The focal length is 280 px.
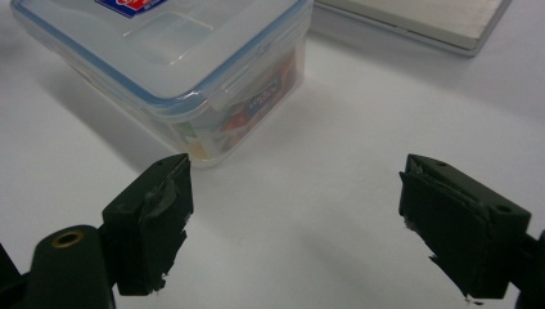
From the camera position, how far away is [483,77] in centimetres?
19.9

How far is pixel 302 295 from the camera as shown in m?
0.141

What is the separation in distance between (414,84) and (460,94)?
31 mm

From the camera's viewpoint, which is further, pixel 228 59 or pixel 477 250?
pixel 228 59

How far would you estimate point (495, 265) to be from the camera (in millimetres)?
66

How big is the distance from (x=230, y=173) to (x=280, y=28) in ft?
0.300

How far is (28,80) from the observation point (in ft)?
0.832

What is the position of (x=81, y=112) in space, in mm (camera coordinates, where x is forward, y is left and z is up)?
(226, 155, 35)

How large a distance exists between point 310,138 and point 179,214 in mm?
123

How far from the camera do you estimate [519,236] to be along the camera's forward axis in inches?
2.45

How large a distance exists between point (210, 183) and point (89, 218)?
0.080 m

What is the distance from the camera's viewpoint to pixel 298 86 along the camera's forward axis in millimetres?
214

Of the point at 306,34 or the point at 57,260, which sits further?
the point at 306,34

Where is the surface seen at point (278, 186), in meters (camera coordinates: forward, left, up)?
(0.174, -0.004, -0.019)

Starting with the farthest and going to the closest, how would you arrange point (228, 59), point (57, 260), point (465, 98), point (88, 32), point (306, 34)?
point (306, 34)
point (465, 98)
point (88, 32)
point (228, 59)
point (57, 260)

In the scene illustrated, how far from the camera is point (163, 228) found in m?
0.074

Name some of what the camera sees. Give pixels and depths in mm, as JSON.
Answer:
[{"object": "flat pale panel", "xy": [418, 19], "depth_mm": 219}, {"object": "box", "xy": [187, 71], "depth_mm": 136}]

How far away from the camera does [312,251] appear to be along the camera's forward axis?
0.151 meters
